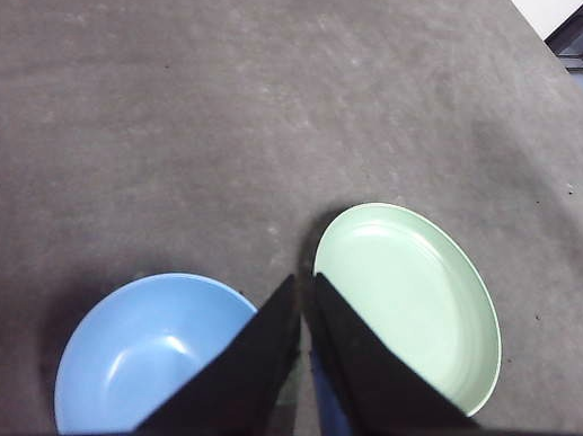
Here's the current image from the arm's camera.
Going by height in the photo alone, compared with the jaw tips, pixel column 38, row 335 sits lower.
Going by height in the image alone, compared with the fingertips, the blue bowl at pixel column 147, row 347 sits lower.
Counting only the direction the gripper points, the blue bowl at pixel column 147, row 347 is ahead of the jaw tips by 0.177m.
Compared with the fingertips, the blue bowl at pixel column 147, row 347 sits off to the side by 0.109m to the left.
